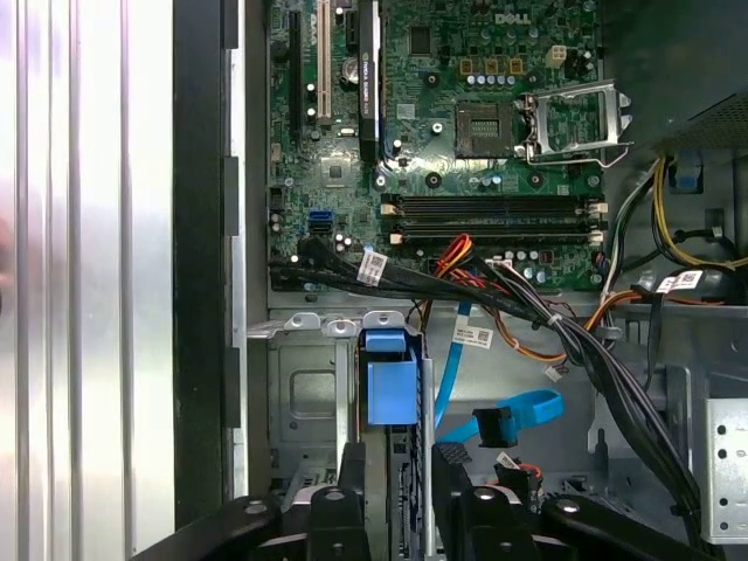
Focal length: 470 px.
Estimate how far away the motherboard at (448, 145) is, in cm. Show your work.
Real size ~ 22.9 cm
Endpoints: (270, 145), (596, 145)
Size in pixels = 596 - 270 = 326 px
Depth = focal length * real size / size in pixels = 470 * 22.9 / 326 = 33.0 cm
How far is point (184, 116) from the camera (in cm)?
17.9
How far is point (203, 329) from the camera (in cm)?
17.8
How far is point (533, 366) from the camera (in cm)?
35.1
